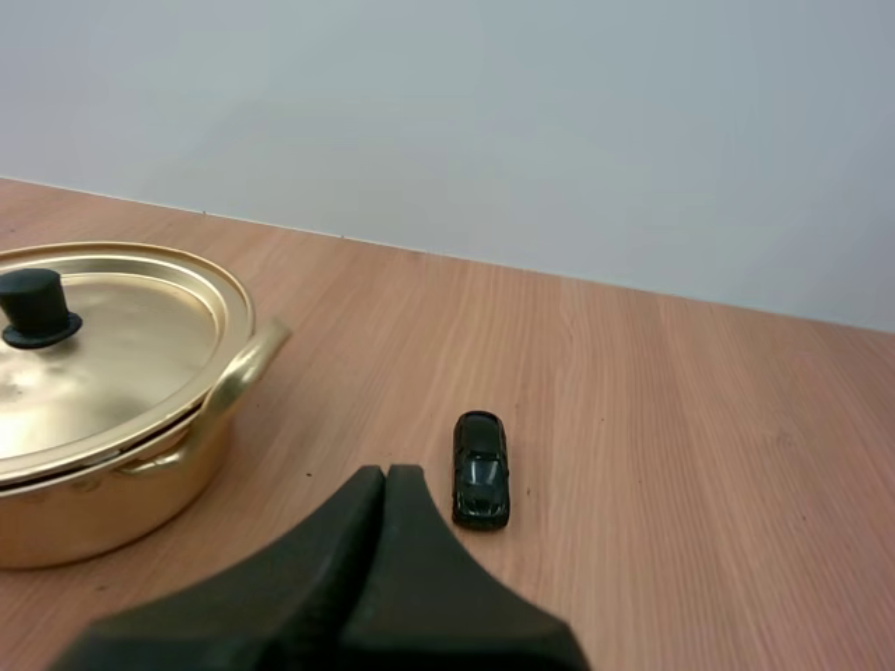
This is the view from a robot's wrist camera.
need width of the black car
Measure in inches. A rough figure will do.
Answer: 1 inch
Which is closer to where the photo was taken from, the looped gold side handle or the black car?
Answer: the looped gold side handle
